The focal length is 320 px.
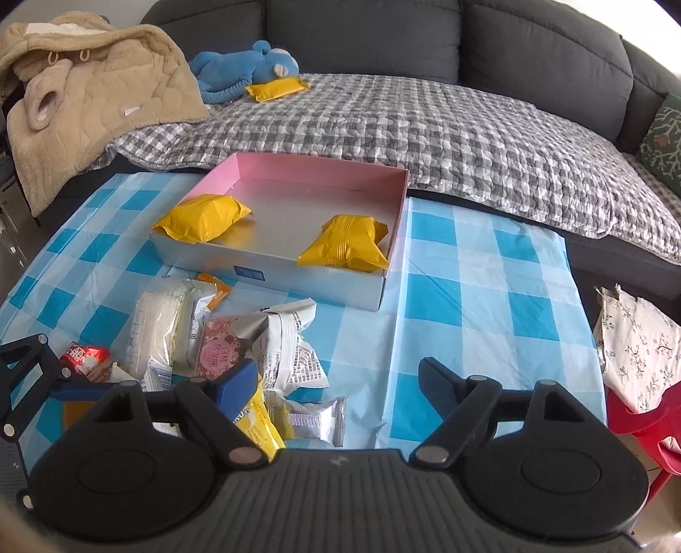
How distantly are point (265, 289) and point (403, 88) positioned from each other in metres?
0.604

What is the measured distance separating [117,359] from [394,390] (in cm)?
25.9

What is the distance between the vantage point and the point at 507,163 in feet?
1.272

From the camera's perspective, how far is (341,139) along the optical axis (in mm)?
426

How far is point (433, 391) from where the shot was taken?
113 mm

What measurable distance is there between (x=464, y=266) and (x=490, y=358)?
113mm

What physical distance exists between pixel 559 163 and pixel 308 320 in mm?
464

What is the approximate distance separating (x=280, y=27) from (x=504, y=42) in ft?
2.095

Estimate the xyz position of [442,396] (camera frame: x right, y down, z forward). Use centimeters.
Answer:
(3.8, 3.8, 10.5)

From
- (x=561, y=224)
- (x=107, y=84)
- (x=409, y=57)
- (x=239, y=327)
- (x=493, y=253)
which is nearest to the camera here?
(x=239, y=327)

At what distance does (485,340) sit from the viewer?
0.265 metres

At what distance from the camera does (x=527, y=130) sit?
469mm

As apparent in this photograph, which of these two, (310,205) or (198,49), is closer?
(310,205)

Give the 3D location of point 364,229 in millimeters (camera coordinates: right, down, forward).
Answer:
(24, -52, 272)

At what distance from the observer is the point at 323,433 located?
202 mm

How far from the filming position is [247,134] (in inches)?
17.99

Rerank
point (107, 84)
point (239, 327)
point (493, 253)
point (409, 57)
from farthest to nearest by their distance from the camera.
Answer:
1. point (409, 57)
2. point (107, 84)
3. point (493, 253)
4. point (239, 327)

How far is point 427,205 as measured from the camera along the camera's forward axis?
403 mm

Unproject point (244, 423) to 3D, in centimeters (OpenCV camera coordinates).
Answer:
(-5.7, 8.2, 17.7)

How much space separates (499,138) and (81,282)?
2.102 ft

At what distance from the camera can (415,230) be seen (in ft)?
1.194

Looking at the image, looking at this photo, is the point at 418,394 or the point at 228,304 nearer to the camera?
the point at 418,394

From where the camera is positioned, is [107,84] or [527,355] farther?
[107,84]
